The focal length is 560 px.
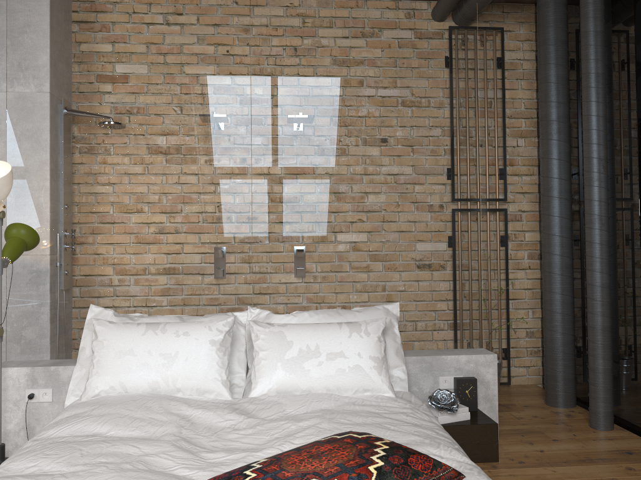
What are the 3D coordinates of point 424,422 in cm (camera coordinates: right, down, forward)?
(44, 78, 236)

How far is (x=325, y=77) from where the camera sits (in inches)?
133

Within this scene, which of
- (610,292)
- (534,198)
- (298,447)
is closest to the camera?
(298,447)

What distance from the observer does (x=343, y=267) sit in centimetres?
336

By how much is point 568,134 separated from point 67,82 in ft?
10.8

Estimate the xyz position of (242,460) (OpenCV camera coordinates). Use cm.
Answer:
(-27, 76, 190)

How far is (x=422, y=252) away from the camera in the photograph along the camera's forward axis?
3.40 meters

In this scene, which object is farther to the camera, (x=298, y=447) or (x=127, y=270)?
(x=127, y=270)

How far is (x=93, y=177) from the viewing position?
3.25 metres

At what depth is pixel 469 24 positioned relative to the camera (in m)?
3.46

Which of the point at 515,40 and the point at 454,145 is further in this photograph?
the point at 515,40

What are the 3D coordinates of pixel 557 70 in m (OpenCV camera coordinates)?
(1.66, -1.18, 3.88)

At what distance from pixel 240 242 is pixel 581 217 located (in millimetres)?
2418

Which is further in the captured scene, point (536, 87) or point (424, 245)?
point (536, 87)

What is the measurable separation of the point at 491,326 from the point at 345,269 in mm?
1692

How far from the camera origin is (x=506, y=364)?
14.5ft

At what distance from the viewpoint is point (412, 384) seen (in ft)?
10.4

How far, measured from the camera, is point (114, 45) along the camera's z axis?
10.8 feet

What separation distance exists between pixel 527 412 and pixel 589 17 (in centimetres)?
257

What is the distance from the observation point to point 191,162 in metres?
3.30

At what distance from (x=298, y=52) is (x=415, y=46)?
730 millimetres

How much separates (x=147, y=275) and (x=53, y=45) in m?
1.45

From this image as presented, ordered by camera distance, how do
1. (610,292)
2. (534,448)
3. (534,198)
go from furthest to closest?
(534,198) → (610,292) → (534,448)
